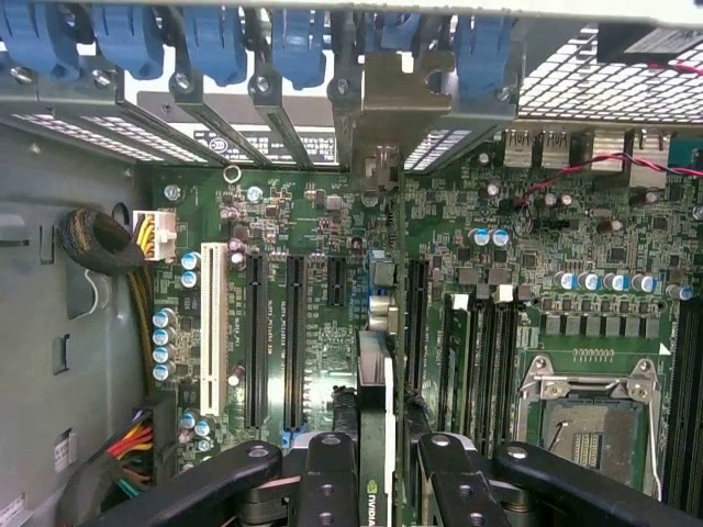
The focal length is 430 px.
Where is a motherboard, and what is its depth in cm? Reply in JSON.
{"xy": [540, 307], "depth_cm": 22.3}
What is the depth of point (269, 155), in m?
0.185
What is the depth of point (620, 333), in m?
0.220
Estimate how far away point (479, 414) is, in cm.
22.5
